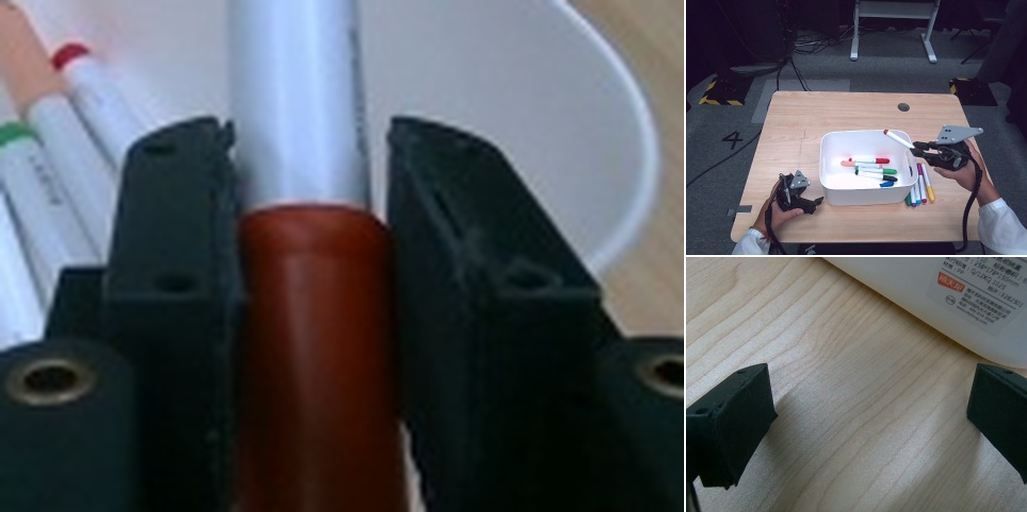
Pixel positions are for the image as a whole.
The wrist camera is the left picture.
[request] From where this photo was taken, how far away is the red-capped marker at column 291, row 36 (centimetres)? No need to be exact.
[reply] 11 cm
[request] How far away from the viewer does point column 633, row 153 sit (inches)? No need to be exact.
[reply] 7 in
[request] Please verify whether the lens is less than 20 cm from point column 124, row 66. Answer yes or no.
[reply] no
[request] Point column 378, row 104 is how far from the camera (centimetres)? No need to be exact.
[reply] 24 cm
